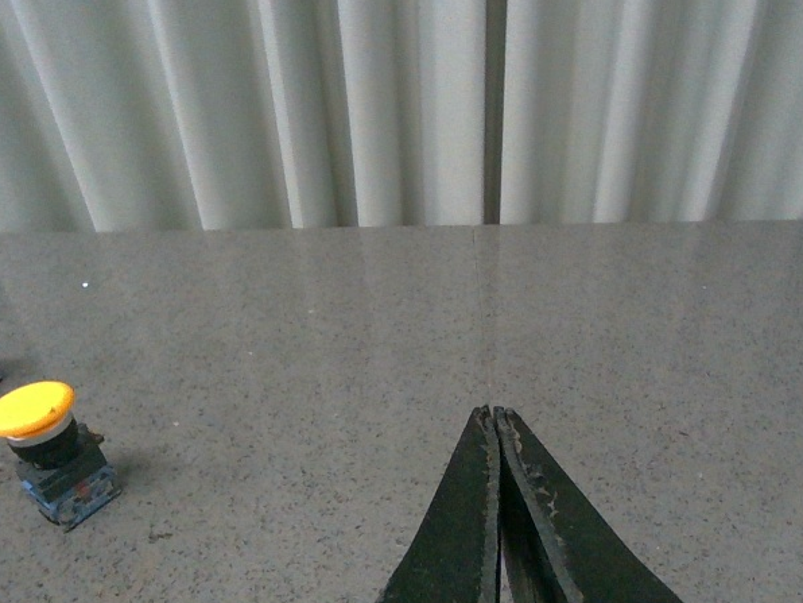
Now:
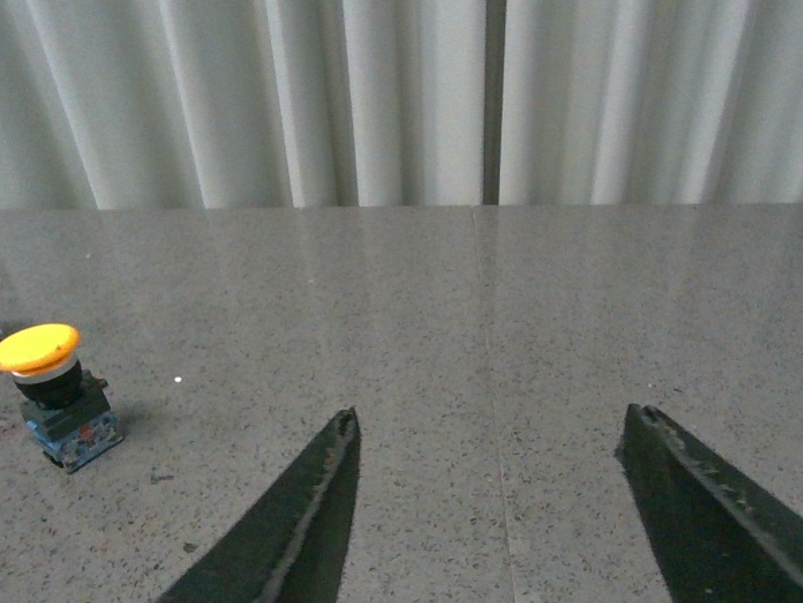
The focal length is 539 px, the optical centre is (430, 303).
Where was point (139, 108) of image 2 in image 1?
[135, 129]
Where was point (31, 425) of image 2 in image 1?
[26, 485]
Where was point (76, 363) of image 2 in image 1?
[71, 422]
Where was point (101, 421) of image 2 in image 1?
[98, 477]
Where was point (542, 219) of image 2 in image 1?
[544, 239]
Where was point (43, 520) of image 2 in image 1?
[39, 585]
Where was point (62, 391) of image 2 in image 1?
[57, 452]
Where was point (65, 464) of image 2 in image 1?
[61, 523]
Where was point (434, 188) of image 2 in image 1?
[434, 206]
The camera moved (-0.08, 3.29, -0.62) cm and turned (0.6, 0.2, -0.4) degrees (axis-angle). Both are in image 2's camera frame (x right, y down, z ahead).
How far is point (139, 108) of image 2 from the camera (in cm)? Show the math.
Same point in image 1: (135, 129)
Lens distortion: small
Without the rotation = (135, 129) rotated by (-0.6, -0.2, 0.4) degrees = (135, 133)
Parallax in y = 133 − 108 = 25 px
Pixels from centre = 133 − 303 = -170 px
Depth = (focal length × move down − pixels from centre × move ahead) / parallax = (539 × 3.29 − (-170) × (-0.62)) / 25 = (1773.31 − 105.4) / 25 = 1667.91 / 25 = 66.7 cm
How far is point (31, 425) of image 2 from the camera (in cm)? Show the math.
Same point in image 1: (26, 485)
Lens distortion: small
Without the rotation = (26, 485) rotated by (-0.6, -0.2, 0.4) degrees = (20, 489)
Parallax in y = 489 − 425 = 64 px
Pixels from centre = 489 − 303 = 186 px
Depth = (focal length × move down − pixels from centre × move ahead) / parallax = (539 × 3.29 − 186 × (-0.62)) / 64 = (1773.31 − (-115.32)) / 64 = 1888.63 / 64 = 29.5 cm
